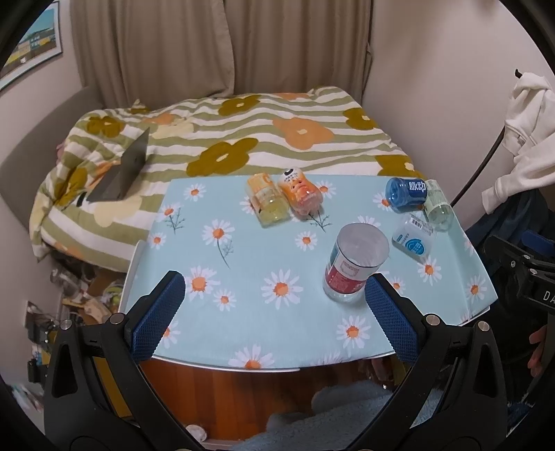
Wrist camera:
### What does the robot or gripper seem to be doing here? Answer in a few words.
Handling containers on a table

### Estimate the distance between the camera and the daisy tablecloth at (x=243, y=278). [cm]
33 centimetres

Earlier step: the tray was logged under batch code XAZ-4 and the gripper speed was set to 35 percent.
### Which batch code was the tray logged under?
The tray was logged under batch code XAZ-4.

### In terms of depth, which comes first from the camera: the red label at (x=352, y=265) or the open laptop at (x=121, y=172)?
the red label

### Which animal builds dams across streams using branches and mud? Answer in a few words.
The beaver

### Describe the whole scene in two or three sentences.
A light blue table with a daisy pattern stands in a bedroom, with several cups or cans on it, some lying on their sides and one upright. Behind it is a bed with a striped, flowered quilt and a dark laptop, in front of closed brown curtains. Black gripper parts show at the bottom of the view, and something white hangs on the right.

### Of the two, the flowered striped quilt at (x=243, y=132) and the spot at (x=414, y=247), which is closest to the camera?
the spot at (x=414, y=247)

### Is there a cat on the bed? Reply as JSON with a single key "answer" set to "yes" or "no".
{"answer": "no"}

### If I drew a straight line from the daisy tablecloth at (x=243, y=278) to the flowered striped quilt at (x=243, y=132), how long would it be? [cm]
77 centimetres

